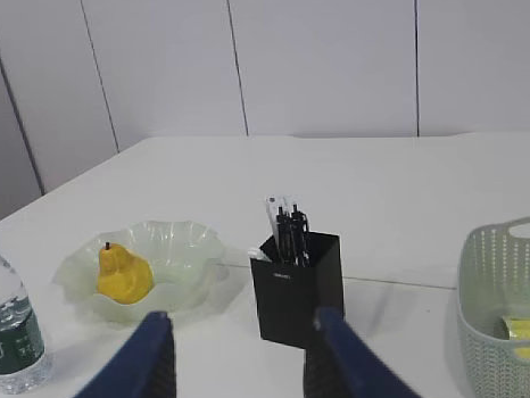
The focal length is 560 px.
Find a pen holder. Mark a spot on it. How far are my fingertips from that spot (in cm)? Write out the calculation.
Where the fingertips would meet: at (235, 326), depth ≈ 12.1 cm
Pen holder: at (290, 292), depth ≈ 56.6 cm
Ahead = object depth - fingertip depth = 56.6 - 12.1 = 44.5 cm
Right of the fingertips ≈ 5.2 cm
Down from the fingertips ≈ 6.0 cm
Total distance = √(ahead² + right² + down²) = √(44.5² + 5.2² + 6.0²) = 45.2 cm
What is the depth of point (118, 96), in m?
1.531
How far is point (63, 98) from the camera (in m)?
1.635
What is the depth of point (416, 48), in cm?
111.4
